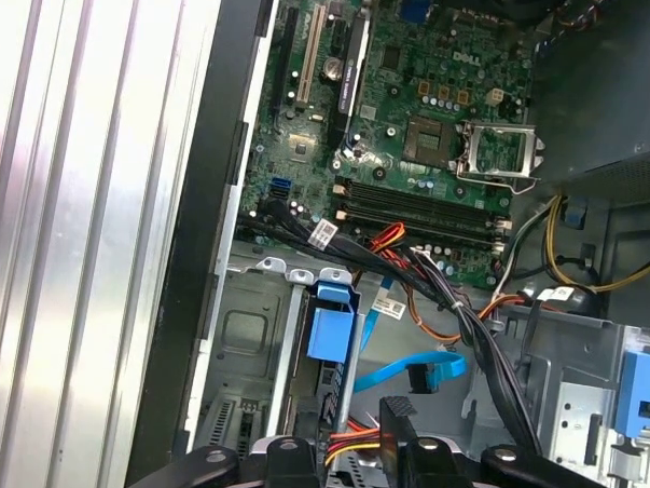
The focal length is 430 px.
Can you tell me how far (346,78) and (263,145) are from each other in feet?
0.315

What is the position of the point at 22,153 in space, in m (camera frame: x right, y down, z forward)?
(-0.255, -0.076, 0.357)

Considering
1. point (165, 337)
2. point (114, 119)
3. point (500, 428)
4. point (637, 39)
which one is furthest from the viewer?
point (114, 119)

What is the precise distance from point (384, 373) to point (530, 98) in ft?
0.971

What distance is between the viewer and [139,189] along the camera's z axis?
36.9cm

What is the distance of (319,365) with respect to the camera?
0.750 feet

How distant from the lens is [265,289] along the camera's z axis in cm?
37.2

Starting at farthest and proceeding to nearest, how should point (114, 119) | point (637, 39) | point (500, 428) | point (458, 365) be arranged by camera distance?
1. point (114, 119)
2. point (500, 428)
3. point (637, 39)
4. point (458, 365)

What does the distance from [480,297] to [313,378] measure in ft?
0.723

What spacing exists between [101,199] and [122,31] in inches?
5.79

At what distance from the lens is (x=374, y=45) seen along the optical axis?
38.1cm

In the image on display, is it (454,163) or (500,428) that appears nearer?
(500,428)

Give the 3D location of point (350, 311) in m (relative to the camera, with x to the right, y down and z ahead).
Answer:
(0.014, 0.036, 0.230)

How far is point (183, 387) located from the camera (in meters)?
0.198

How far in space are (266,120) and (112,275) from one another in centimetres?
18.7

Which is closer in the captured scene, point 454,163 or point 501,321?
point 501,321

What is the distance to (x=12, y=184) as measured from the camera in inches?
13.96

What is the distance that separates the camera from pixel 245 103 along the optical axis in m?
0.212

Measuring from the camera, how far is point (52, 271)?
0.356 metres

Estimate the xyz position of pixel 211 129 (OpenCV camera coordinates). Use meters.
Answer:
(-0.054, -0.055, 0.204)

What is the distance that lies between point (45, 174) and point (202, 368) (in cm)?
26.2

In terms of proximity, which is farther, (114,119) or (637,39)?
(114,119)

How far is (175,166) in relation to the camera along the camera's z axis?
0.375m
